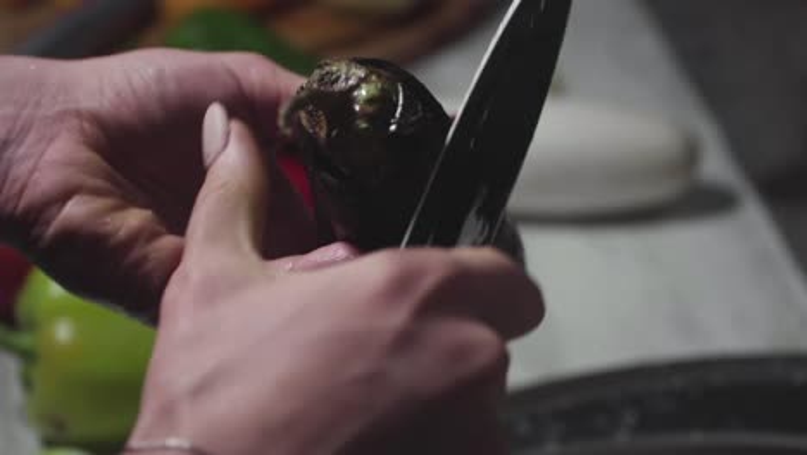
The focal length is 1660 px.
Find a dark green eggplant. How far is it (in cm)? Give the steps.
Location: (369, 149)
Edges: (323, 62), (407, 226)
Size in pixels = sqrt((407 - 323)^2 + (226 - 62)^2) = 184 px
Real size: about 7.5 cm
Depth = focal length * real size / size in pixels = 1660 * 7.5 / 184 = 67.7 cm
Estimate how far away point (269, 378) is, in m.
0.57
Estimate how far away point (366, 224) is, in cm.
68.8
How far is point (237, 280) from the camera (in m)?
0.60
